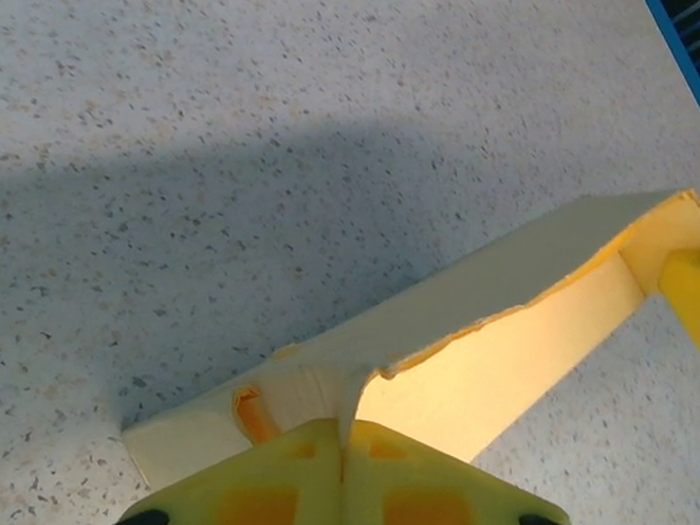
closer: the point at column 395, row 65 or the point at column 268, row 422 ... The point at column 268, row 422
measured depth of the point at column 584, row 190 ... 39 cm
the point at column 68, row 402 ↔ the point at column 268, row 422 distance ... 10 cm
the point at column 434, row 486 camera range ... 7 cm
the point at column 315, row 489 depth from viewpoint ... 7 cm
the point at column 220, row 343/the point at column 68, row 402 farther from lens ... The point at column 220, row 343
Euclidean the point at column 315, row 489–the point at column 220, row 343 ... 15 cm
